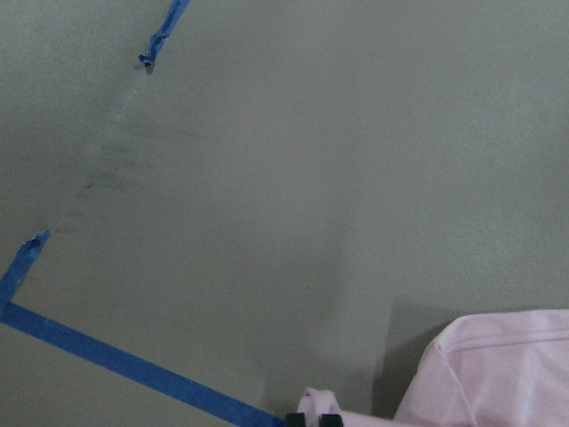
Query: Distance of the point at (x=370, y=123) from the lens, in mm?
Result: 240 millimeters.
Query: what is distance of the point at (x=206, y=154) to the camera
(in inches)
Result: 9.0 inches.
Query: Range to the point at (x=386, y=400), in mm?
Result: 198 millimeters.
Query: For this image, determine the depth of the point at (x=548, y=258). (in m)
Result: 0.224 meters.
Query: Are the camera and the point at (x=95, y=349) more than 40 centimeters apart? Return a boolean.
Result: False
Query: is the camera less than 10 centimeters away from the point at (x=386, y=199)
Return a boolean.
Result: False
